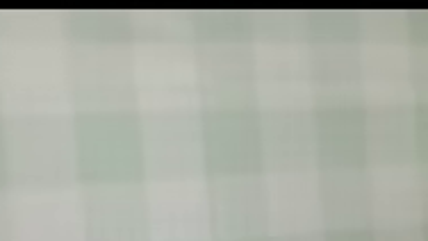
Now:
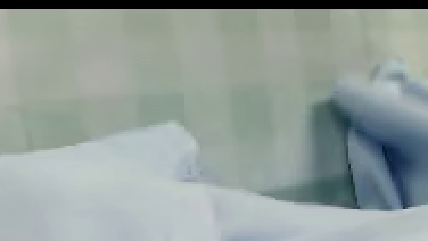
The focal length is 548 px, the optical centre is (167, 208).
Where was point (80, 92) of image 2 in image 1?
[265, 231]
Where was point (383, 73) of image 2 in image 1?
out of view
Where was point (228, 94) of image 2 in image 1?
[419, 229]
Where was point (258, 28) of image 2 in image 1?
out of view
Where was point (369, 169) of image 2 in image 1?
out of view
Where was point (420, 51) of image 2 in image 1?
out of view
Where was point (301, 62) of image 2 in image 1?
out of view
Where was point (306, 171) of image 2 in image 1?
out of view
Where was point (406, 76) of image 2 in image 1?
out of view
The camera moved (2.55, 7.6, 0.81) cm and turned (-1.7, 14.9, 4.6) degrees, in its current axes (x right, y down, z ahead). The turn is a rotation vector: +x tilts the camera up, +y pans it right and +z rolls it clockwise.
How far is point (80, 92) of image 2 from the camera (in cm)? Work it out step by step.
Same point in image 1: (265, 231)
Lens distortion: small
Corrected for the turn = (265, 231) rotated by (1.7, -14.9, -4.6) degrees = (122, 212)
Shift in y = 212 − 92 = 120 px
Pixels from centre = 212 − 208 = 4 px
Depth = (focal length × move down − pixels from centre × move ahead) / shift = (548 × 7.6 − 4 × 0.81) / 120 = (4164.8 − 3.24) / 120 = 4161.56 / 120 = 34.7 cm
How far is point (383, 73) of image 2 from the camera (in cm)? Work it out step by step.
Same point in image 1: out of view, so can't triangulate
Depth ≈ 47.1 cm
